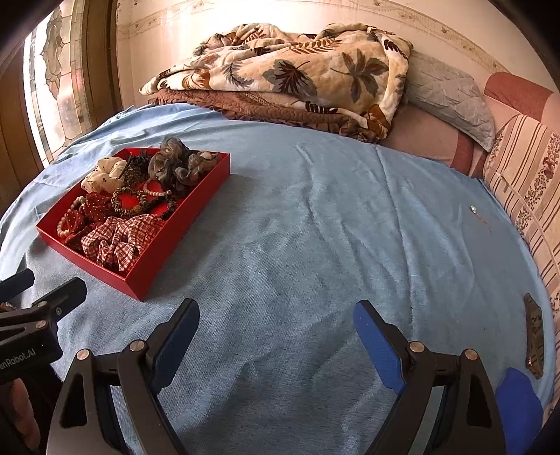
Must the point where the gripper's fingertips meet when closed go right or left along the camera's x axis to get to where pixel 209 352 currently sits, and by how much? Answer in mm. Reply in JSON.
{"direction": "left", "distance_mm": 52}

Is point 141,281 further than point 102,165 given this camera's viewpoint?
No

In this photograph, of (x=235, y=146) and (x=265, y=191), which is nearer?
(x=265, y=191)

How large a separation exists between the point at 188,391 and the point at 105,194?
0.974 ft

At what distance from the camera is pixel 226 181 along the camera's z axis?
0.307 metres

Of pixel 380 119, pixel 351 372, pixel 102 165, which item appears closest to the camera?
pixel 351 372

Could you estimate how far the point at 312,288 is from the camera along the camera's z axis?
19.4 centimetres

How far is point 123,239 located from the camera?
177 mm

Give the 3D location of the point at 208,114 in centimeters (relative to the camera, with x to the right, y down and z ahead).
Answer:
(-19.6, -36.5, 51.9)

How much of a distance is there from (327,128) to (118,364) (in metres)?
0.619

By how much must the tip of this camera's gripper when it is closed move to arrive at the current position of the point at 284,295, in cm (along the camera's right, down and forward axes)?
(0.6, 1.1, 5.7)

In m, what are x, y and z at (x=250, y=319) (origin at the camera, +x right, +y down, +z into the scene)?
(-0.021, 0.064, 0.167)

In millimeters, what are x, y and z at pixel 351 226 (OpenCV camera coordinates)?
(95, -19, 262)

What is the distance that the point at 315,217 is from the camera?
0.268m

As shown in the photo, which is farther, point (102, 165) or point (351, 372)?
point (102, 165)

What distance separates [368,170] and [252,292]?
0.328 m

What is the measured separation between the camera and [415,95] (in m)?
0.387

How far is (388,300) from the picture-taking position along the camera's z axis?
0.189 meters

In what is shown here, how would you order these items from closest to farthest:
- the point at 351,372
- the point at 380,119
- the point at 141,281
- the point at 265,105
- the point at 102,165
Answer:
1. the point at 351,372
2. the point at 141,281
3. the point at 102,165
4. the point at 380,119
5. the point at 265,105

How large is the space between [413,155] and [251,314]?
643 millimetres

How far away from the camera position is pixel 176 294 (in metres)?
0.175

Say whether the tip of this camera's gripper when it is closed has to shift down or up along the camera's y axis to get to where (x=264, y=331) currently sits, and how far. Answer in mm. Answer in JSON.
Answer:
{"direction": "down", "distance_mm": 35}

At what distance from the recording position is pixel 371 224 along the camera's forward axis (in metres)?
0.269

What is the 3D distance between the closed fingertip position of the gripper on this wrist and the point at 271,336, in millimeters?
48

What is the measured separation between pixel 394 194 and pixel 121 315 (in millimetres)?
415

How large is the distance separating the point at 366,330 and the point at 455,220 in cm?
36.2

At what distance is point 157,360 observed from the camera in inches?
2.38
